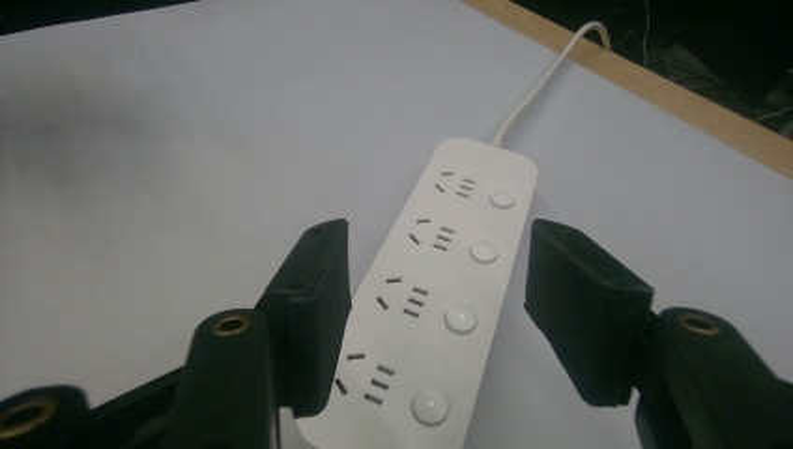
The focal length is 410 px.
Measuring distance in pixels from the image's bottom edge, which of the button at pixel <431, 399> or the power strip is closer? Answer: the button
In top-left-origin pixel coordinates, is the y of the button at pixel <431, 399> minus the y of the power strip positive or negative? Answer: positive
